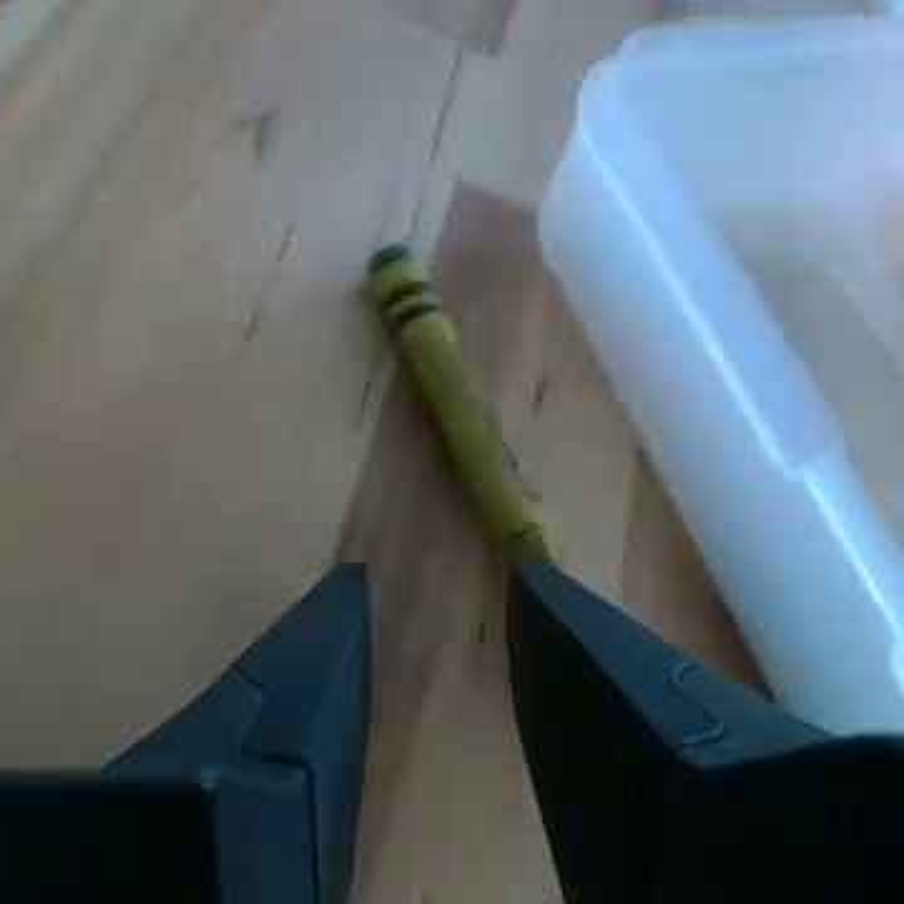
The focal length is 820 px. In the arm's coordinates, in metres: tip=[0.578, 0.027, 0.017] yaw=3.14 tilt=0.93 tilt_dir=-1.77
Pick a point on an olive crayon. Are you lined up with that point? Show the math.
Olive crayon: at (455, 415)
Where the gripper would land if it went straight down: (418, 613)
Gap right in the image ≈ 0.004 m
Gap up in the image ≈ 0.029 m
Image right, in the arm's axes = (cos(yaw), sin(yaw)) = (cos(3.14), sin(3.14)) = (-1.000, 0.002)
Image up, in the arm's axes = (-sin(yaw), cos(yaw)) = (-0.002, -1.000)
Move = gap right × image right + gap up × image up = 0.004 × (-1.000, 0.002) + 0.029 × (-0.002, -1.000) = (-0.004, -0.029) m
Goal = tip + move = (0.578, 0.027) + (-0.004, -0.029) = (0.574, -0.002) m
Distance to move = √((-0.004)² + (-0.029)²) = 0.029 m
Lined up (within 0.02 m)? 0.029 ≥ 0.02, so no
